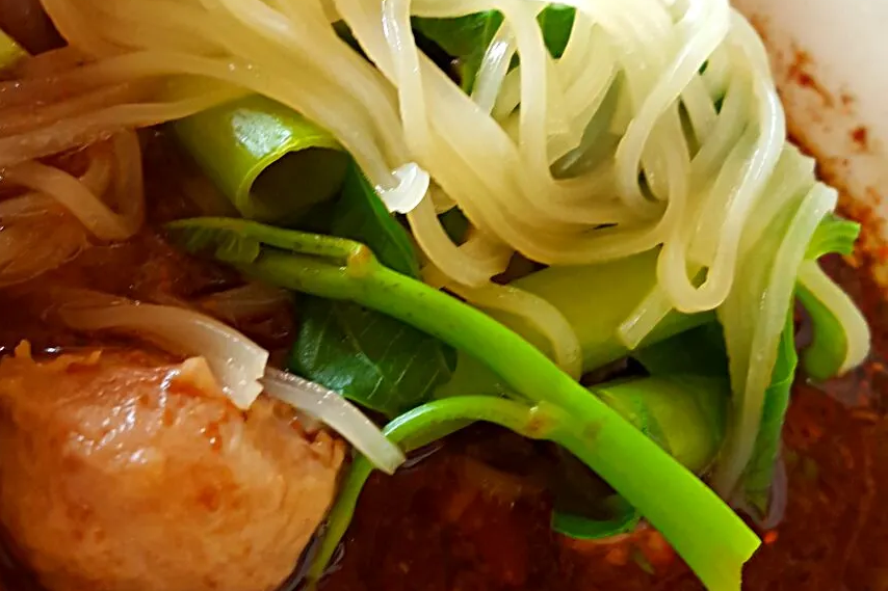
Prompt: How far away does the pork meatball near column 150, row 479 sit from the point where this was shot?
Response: Estimated at 14.2 cm.

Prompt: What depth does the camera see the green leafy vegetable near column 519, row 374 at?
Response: 15.0 cm or so.

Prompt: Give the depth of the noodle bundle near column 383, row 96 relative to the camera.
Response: Somewhere near 16.0 cm.

